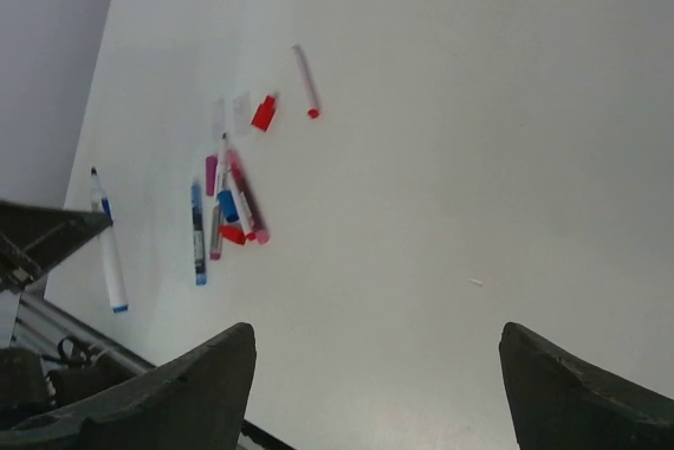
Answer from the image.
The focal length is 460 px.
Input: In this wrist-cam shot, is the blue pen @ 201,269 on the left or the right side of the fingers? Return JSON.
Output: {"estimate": "left"}
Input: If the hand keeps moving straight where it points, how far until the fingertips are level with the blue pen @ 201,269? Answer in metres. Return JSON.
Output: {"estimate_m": 0.229}
